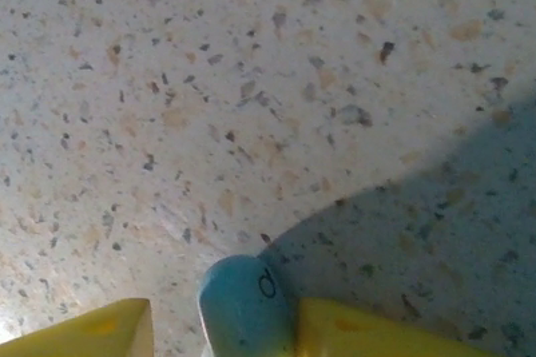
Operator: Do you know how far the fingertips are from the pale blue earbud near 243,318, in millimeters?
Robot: approx. 5 mm
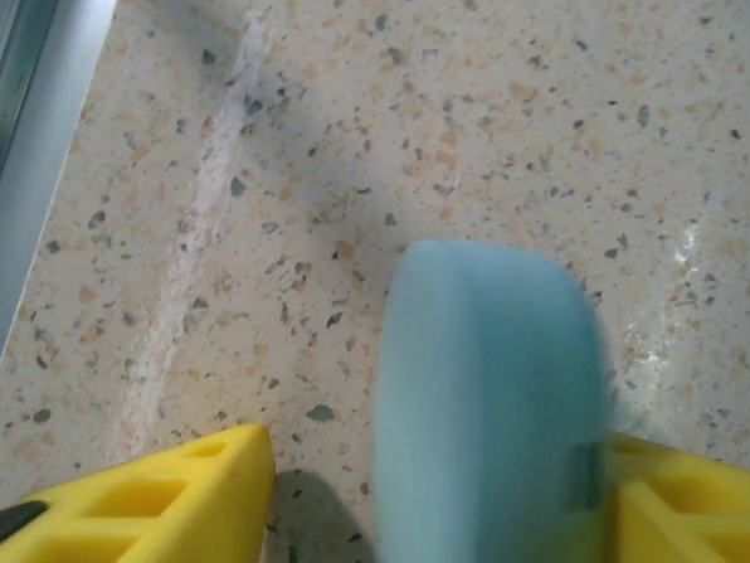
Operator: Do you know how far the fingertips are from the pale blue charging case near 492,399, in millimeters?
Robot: approx. 35 mm
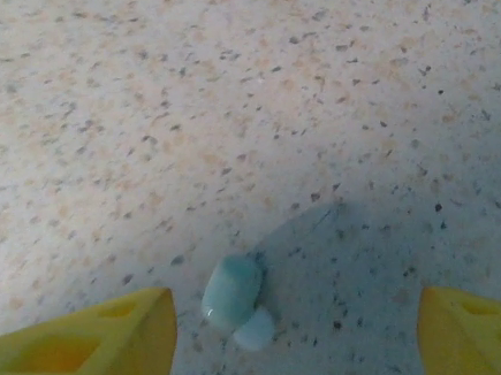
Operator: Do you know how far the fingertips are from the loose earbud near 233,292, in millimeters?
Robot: approx. 39 mm
